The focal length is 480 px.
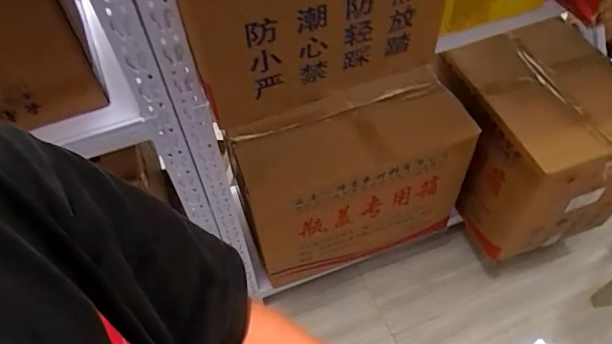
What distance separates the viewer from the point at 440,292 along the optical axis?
5.182 ft

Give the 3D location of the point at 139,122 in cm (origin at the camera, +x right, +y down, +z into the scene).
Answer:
(-28.0, -8.4, 80.8)

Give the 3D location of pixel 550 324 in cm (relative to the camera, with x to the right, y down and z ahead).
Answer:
(75.2, 47.0, 147.3)

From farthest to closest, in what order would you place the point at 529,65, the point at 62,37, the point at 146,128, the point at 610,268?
the point at 610,268
the point at 529,65
the point at 146,128
the point at 62,37

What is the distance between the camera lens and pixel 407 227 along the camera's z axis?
1.383m

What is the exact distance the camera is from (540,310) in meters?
1.510

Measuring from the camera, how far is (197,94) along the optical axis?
0.781 m

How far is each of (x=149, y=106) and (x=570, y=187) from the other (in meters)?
1.024

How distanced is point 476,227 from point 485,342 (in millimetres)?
344

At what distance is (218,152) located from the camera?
2.935 ft

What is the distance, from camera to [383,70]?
823 mm

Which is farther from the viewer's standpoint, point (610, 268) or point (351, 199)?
point (610, 268)

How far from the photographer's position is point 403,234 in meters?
1.401

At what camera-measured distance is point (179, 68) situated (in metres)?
0.729

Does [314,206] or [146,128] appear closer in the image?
[146,128]

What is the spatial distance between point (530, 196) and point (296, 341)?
1.022 m

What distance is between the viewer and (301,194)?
43.75 inches

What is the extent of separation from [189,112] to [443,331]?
3.590 feet

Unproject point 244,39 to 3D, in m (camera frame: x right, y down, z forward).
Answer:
(-0.082, -0.178, 0.642)

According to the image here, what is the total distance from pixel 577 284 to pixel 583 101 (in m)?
0.594

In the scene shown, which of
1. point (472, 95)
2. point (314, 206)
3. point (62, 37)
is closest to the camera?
point (62, 37)

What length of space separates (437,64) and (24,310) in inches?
50.81

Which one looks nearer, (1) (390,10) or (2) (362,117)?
(1) (390,10)
